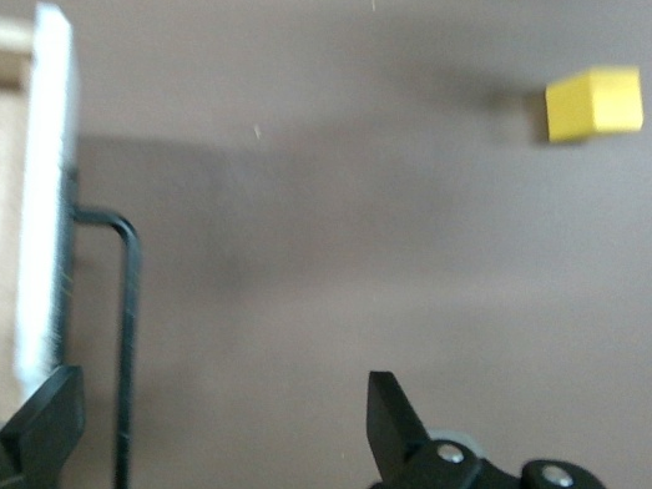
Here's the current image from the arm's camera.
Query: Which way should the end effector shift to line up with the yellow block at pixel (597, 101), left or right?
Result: right
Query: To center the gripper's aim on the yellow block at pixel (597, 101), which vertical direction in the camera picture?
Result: up
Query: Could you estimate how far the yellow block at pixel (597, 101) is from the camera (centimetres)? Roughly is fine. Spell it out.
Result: forty-one centimetres
